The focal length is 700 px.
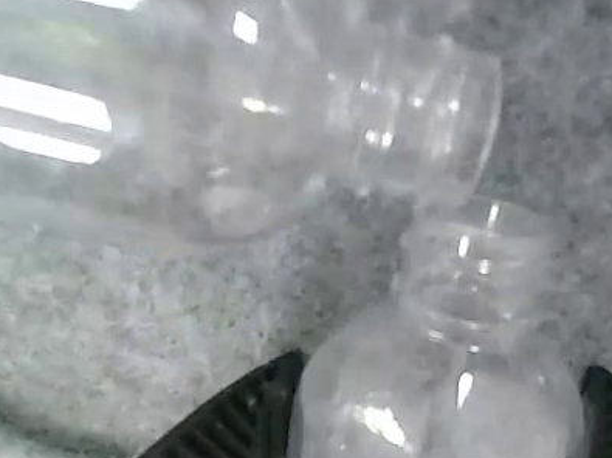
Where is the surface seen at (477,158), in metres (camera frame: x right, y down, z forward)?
(0.025, -0.011, 0.102)

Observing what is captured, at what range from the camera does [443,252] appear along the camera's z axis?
0.347ft

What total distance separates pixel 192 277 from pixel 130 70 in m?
0.033

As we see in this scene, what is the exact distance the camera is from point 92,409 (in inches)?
4.97

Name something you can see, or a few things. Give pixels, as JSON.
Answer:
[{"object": "uncapped bottle", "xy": [428, 437]}]

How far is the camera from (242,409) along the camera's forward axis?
109 mm

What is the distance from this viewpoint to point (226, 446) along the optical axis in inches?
4.00

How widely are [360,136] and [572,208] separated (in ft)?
0.113

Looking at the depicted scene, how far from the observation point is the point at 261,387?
0.375ft

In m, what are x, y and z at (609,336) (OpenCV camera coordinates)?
(0.050, 0.018, 0.111)

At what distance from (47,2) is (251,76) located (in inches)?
1.13

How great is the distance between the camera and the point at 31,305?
0.120m

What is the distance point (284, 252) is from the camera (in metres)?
0.112

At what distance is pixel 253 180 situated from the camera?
0.352ft
